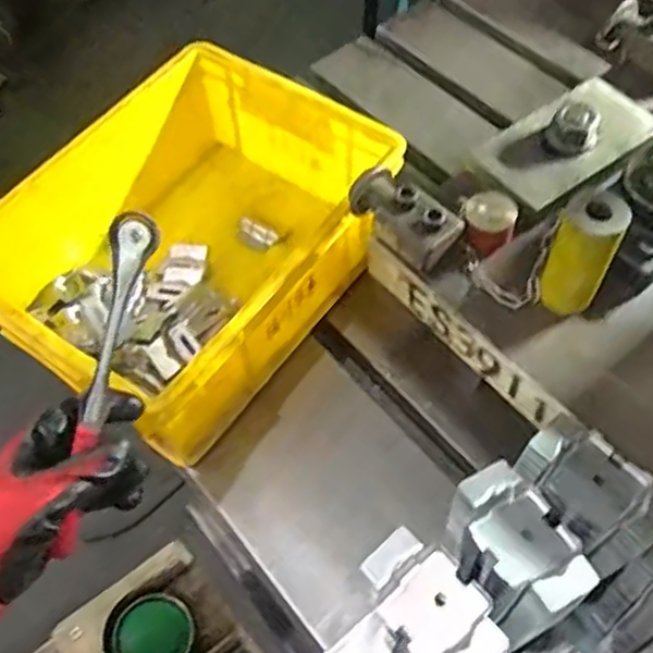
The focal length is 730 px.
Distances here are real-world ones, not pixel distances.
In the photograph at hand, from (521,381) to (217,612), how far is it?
38.3 cm

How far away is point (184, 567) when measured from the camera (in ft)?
2.34

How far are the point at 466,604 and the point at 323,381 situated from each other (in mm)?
282

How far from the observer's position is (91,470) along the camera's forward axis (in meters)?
0.43

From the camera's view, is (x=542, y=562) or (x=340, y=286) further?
(x=340, y=286)

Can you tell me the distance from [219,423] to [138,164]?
28.7cm

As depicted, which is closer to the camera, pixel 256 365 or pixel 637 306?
pixel 637 306

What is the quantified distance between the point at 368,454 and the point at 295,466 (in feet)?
0.21

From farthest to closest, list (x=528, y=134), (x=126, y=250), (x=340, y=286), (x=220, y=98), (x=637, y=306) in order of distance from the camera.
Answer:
(x=220, y=98), (x=340, y=286), (x=528, y=134), (x=637, y=306), (x=126, y=250)

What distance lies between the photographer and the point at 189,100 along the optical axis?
75.5 centimetres

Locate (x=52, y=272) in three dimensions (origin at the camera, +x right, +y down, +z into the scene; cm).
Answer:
(-27.6, -5.4, 72.6)

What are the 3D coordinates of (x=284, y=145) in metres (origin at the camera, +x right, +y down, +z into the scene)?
(-0.045, -0.193, 0.771)

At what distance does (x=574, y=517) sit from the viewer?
467 mm

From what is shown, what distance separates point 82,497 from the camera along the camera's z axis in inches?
16.81

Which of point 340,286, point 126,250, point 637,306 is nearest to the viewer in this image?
point 126,250

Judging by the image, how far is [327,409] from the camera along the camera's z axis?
663 millimetres

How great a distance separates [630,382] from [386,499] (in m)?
0.22

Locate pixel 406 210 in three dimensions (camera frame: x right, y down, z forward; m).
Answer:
(0.062, -0.090, 0.565)

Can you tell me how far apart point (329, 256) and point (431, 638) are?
333 mm

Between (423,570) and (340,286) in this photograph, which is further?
(340,286)

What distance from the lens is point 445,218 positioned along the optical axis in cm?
54.8

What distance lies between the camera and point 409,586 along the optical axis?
0.45m

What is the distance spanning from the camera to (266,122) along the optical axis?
2.453ft
